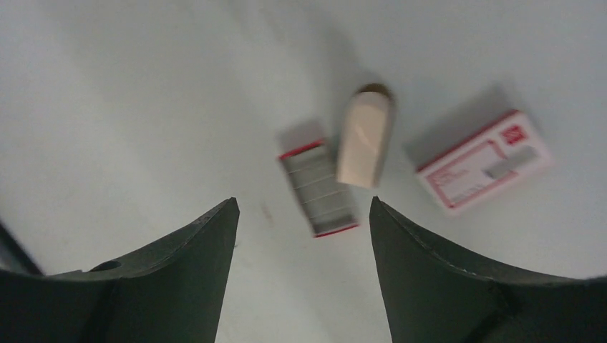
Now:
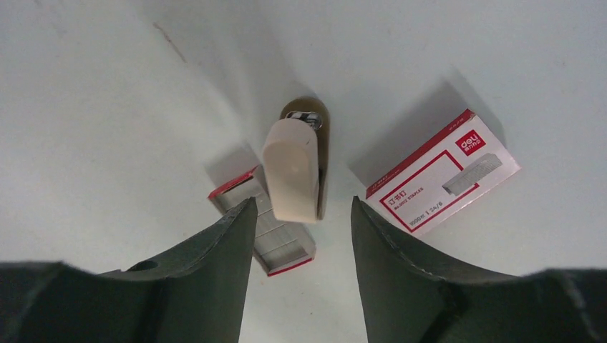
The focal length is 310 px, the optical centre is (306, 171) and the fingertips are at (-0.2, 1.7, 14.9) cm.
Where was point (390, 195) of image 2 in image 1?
[437, 173]
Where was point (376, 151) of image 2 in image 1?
[428, 136]
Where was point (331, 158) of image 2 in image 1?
[392, 136]
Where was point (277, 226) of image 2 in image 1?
[331, 192]
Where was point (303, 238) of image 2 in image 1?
[353, 206]
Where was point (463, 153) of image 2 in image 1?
[505, 143]
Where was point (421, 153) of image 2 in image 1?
[468, 139]
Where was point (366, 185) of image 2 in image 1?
[416, 163]
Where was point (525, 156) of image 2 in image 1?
[560, 151]
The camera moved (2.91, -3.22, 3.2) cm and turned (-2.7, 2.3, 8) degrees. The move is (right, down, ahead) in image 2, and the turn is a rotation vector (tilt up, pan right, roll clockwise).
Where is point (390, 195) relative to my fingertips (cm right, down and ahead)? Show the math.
Same point in image 1: (437, 173)
Lens distortion: small
Corrected for the turn = (437, 173) rotated by (2.7, -2.3, -8) degrees = (421, 141)
Parallax in y = 141 - 195 = -54 px
Pixels from centre = 141 - 171 = -30 px
Depth = (focal length · move down - pixels from centre · move ahead) / parallax = (310 · (-3.22) - (-30) · 3.2) / (-54) = (-998.2 - (-96)) / (-54) = -902.2 / (-54) = 16.7 cm
Right of the camera = (x - centre x) · depth / focal length = (390 - 306) · 16.7 / 310 = 4.5 cm
Down from the camera = (y - centre y) · depth / focal length = (195 - 171) · 16.7 / 310 = 1.3 cm
Offset = (right, down, depth) - fingertips = (4.5, 1.3, 16.7) - (-0.2, 1.7, 14.9) = (4.7, -0.4, 1.8) cm
Would the fingertips close on that exact spot? maybe
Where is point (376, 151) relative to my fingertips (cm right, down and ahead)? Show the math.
Same point in image 1: (428, 136)
Lens distortion: small
Corrected for the turn = (428, 136) rotated by (2.7, -2.3, -8) degrees = (408, 106)
Parallax in y = 106 - 151 = -45 px
Pixels from centre = 106 - 171 = -65 px
Depth = (focal length · move down - pixels from centre · move ahead) / parallax = (310 · (-3.22) - (-65) · 3.2) / (-45) = (-998.2 - (-208)) / (-45) = -790.2 / (-45) = 17.6 cm
Right of the camera = (x - centre x) · depth / focal length = (376 - 306) · 17.6 / 310 = 4.0 cm
Down from the camera = (y - centre y) · depth / focal length = (151 - 171) · 17.6 / 310 = -1.1 cm
Offset = (right, down, depth) - fingertips = (4.0, -1.1, 17.6) - (-0.2, 1.7, 14.9) = (4.2, -2.8, 2.7) cm
Would the fingertips close on that exact spot? no
